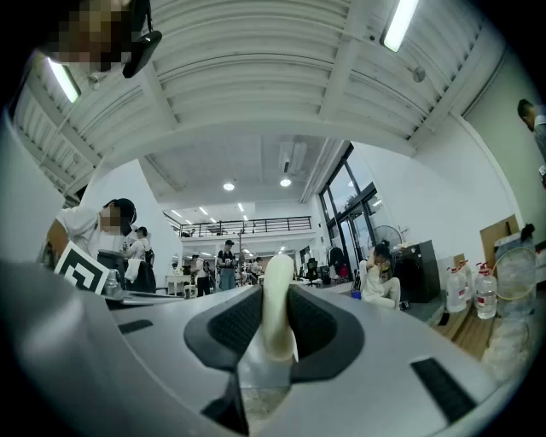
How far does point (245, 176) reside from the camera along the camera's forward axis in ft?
19.774

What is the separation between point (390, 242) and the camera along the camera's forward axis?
90.09 inches

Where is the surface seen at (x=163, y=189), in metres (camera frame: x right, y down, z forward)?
(-6.353, -1.728, 5.918)

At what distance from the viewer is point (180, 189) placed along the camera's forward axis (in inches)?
246.16

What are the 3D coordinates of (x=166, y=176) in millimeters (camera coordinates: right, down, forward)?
(-5450, -2220, 5211)

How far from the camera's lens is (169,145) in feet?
4.098

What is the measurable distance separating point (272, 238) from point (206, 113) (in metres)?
5.762

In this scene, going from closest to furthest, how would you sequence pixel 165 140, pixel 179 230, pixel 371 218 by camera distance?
1. pixel 165 140
2. pixel 371 218
3. pixel 179 230

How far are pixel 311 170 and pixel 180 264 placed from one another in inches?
272.11

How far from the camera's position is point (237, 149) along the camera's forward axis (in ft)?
15.257

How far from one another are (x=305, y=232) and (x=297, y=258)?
229.7cm

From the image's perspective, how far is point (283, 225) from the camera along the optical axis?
6.859 metres

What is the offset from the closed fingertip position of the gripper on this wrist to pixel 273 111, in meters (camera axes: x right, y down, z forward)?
(-0.008, -1.326, 1.139)

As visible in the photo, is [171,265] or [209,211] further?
[209,211]

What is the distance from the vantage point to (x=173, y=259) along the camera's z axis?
154.35 inches

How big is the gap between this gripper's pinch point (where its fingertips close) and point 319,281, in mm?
5854

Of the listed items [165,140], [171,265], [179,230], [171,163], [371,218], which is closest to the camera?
[165,140]

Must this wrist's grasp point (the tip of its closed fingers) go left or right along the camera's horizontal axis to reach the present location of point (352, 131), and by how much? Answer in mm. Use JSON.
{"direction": "right", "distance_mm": 1030}

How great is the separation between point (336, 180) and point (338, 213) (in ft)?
4.525

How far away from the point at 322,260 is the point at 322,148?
477.8 centimetres

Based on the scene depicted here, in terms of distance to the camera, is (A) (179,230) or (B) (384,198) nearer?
(B) (384,198)

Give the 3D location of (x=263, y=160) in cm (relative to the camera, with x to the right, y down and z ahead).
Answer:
(-49.3, -257.6, 521.4)

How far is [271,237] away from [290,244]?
153.0 cm

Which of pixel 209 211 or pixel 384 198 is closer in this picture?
pixel 384 198

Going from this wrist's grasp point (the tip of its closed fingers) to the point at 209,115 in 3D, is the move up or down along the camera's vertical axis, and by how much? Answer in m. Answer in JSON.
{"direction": "up", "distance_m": 1.301}

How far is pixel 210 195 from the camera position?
21.732 feet

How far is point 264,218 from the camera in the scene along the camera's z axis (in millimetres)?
6994
